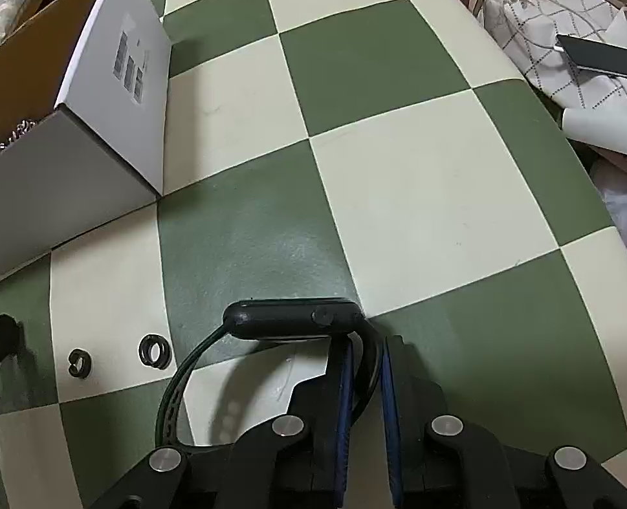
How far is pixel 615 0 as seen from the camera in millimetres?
435

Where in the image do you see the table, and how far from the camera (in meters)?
[433,193], 0.141 meters

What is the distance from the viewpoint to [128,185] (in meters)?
0.155

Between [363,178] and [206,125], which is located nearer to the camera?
[363,178]

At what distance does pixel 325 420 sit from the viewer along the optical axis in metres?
0.083

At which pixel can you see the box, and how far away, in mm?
(46, 193), 143 mm

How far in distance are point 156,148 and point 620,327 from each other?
0.674 ft

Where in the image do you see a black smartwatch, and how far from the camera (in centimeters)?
(292, 316), 10.9 centimeters

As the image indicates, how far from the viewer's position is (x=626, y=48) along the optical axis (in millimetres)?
400

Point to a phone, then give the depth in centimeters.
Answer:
[605, 56], 39.2 centimeters

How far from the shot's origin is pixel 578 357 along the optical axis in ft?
0.360

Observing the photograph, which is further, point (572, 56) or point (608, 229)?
point (572, 56)

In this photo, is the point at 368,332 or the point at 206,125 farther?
the point at 206,125

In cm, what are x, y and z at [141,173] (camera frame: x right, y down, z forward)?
(-7.3, -3.3, 15.4)

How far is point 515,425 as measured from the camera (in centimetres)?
10.9

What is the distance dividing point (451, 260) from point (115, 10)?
0.182 m

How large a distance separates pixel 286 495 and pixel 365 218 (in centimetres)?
10.2

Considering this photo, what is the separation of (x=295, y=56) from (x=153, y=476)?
0.185 meters

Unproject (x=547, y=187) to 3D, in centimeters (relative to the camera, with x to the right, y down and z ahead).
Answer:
(8.8, -2.6, 13.1)

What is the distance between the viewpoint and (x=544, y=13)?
43.9 cm

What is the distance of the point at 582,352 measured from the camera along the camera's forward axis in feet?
0.360
